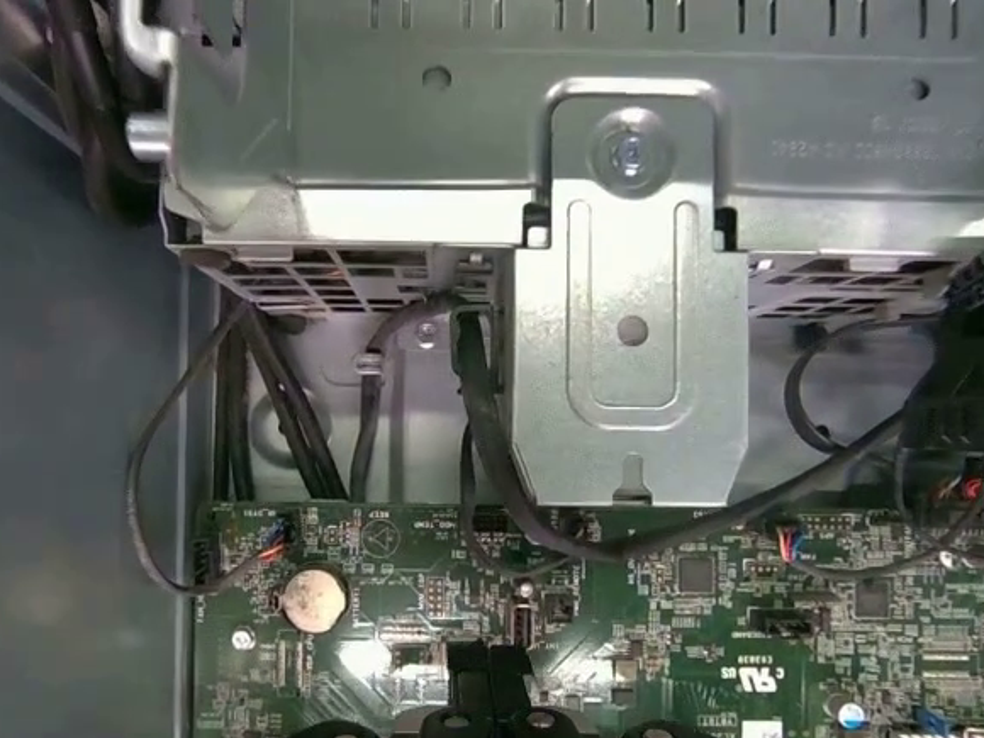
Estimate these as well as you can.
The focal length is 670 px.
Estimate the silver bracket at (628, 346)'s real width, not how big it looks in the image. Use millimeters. 49 mm.
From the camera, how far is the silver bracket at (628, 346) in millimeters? 138 mm.
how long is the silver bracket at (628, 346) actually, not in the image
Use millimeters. 88 mm.
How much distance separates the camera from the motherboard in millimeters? 220 mm.
